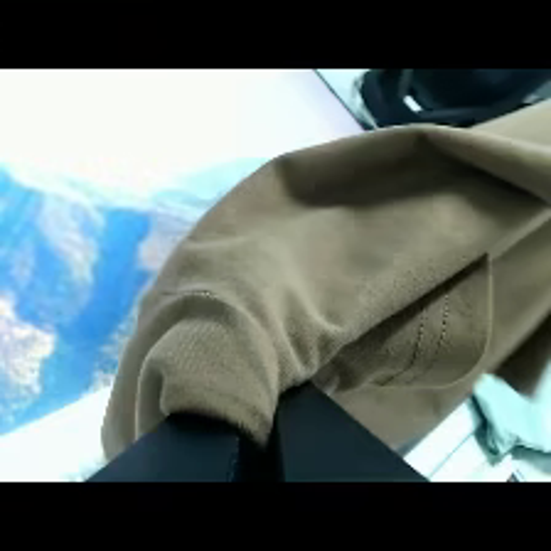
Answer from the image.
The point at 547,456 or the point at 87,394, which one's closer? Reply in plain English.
For the point at 87,394 versus the point at 547,456, closer to the camera is the point at 87,394.
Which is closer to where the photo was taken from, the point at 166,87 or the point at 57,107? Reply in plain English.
Of the point at 166,87 and the point at 57,107, the shallower in depth is the point at 57,107.
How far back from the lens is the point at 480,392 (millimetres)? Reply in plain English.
From where the picture was taken, the point at 480,392 is about 892 mm away.
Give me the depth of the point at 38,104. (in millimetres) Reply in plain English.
The distance from the camera to the point at 38,104 is 813 mm.
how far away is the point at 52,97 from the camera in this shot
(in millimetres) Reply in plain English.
Relative to the camera, the point at 52,97 sits at a depth of 832 mm.
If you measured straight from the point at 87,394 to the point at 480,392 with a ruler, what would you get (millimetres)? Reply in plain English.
Measured point to point, the point at 87,394 and the point at 480,392 are 583 mm apart.
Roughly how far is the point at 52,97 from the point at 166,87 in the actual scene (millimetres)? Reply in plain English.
The distance from the point at 52,97 to the point at 166,87 is 194 mm.
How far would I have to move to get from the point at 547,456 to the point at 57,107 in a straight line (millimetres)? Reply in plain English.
From the point at 547,456 to the point at 57,107 it is 878 mm.
